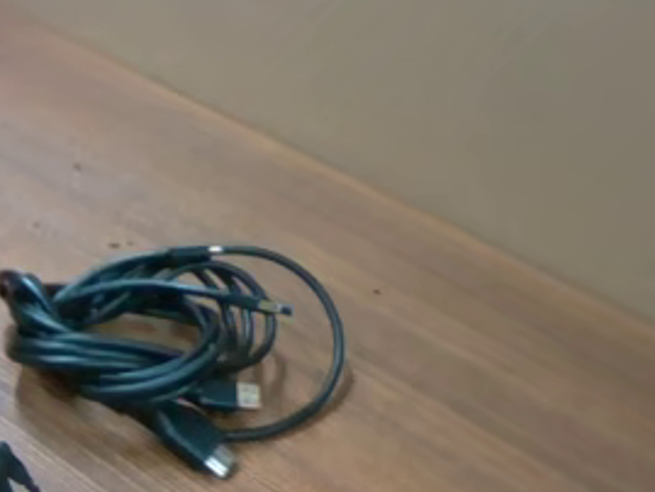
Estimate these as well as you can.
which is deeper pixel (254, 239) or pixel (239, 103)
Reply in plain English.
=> Pixel (239, 103), it's more distant.
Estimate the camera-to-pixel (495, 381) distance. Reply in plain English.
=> The camera is 0.475 metres from pixel (495, 381).
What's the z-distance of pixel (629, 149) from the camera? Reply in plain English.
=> 0.576 metres.
